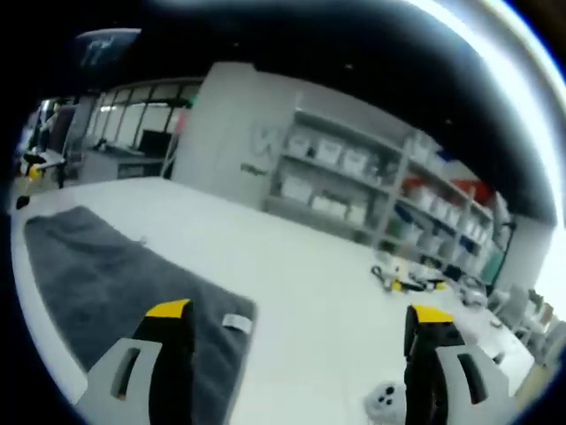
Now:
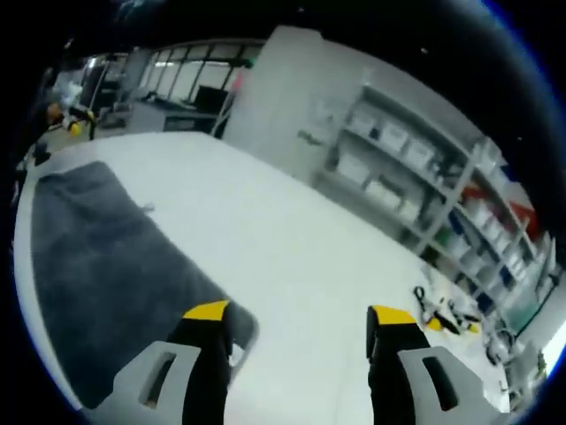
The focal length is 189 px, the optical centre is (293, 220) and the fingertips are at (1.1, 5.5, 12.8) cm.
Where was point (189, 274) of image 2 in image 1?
[196, 283]
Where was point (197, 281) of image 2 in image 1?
[205, 288]
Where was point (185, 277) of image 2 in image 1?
[194, 286]
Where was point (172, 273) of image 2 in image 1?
[183, 284]
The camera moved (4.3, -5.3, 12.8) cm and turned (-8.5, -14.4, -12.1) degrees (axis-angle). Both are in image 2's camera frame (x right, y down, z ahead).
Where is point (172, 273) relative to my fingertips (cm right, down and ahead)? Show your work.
Match in image 1: (183, 284)
Lens distortion: large, but it has little effect on this depth
With the camera's turn undone = (183, 284) rotated by (8.5, 14.4, 12.1) degrees = (235, 233)
Parallax in x = 235 - 172 = 63 px
Pixels from centre = 235 - 293 = -58 px
Depth = (focal length * move right - pixels from centre * move ahead) / parallax = (189 * 4.3 - (-58) * 12.8) / 63 = (812.7 - (-742.4)) / 63 = 1555.1 / 63 = 24.7 cm
Right of the camera ≈ -19.0 cm
Down from the camera ≈ 8.3 cm
Offset = (right, down, depth) - fingertips = (-19.0, 8.3, 24.7) - (1.1, 5.5, 12.8) = (-20.1, 2.8, 11.9) cm
Would the fingertips close on that exact spot? no
